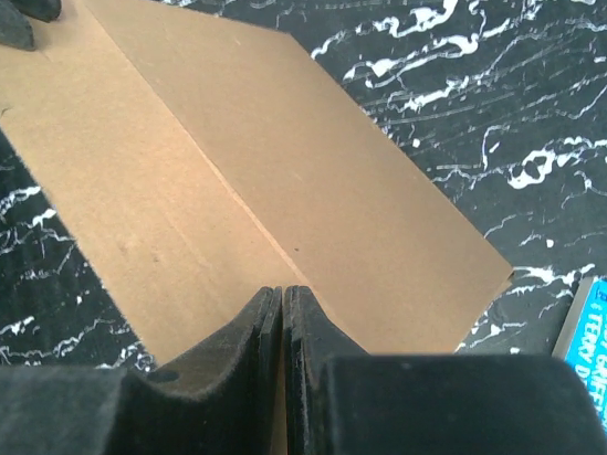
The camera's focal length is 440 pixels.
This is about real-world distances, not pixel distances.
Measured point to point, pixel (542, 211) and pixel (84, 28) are 33.9 centimetres apart.
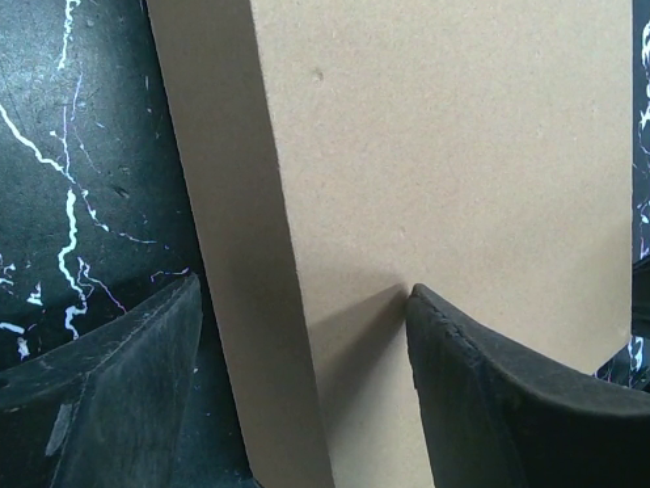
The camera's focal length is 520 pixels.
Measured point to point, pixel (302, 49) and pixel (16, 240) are 9.5 centimetres apart.
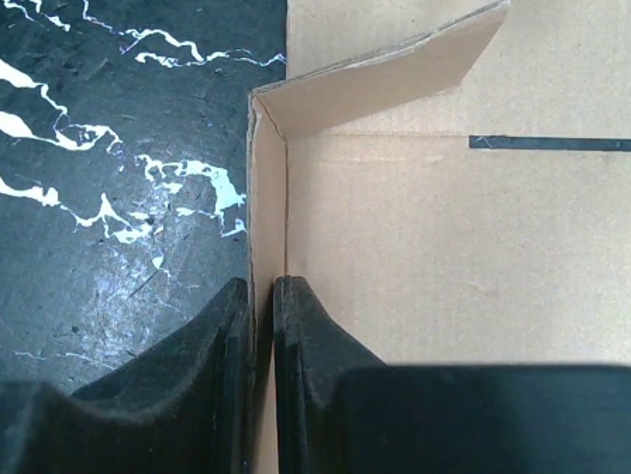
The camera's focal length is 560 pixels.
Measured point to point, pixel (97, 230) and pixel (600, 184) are 16.3 centimetres apart.
